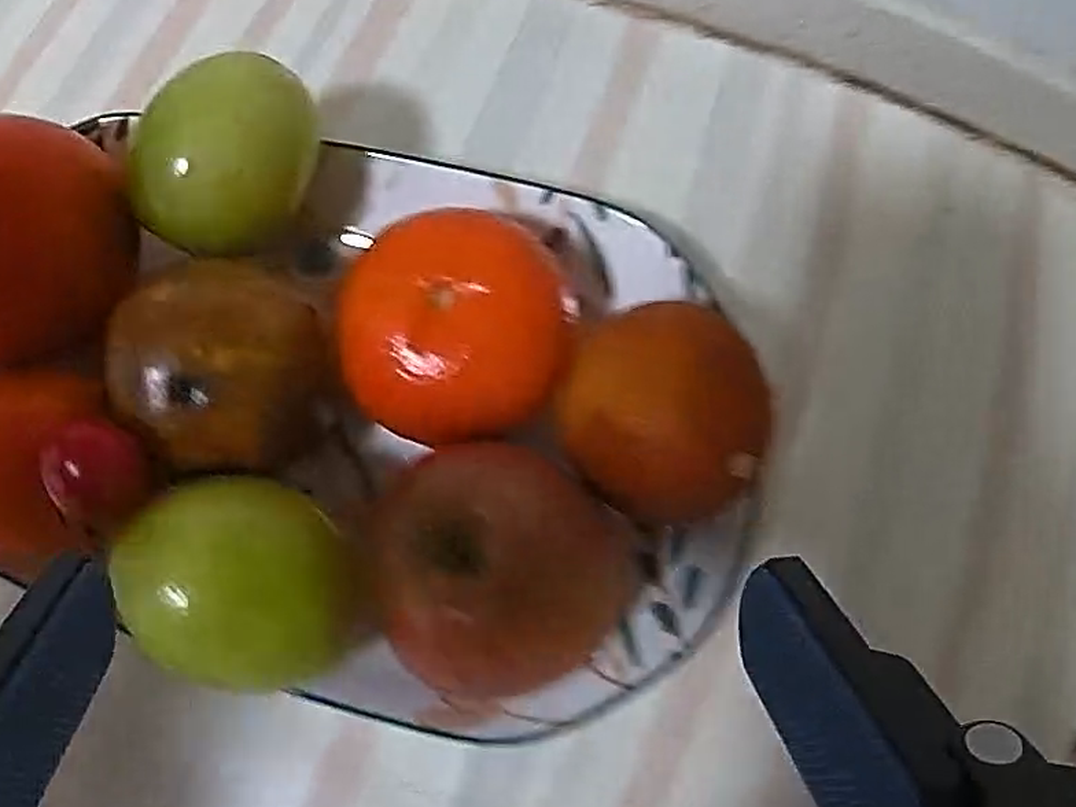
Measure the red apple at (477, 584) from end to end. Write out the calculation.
Physical size ≈ 5.7 cm
Opposite edges: (406, 666), (570, 478)
Size in pixels = √((570 − 406)² + (666 − 478)²) = 249 px
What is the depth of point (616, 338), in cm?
20.0
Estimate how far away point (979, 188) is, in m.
0.266
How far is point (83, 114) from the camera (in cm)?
30.9
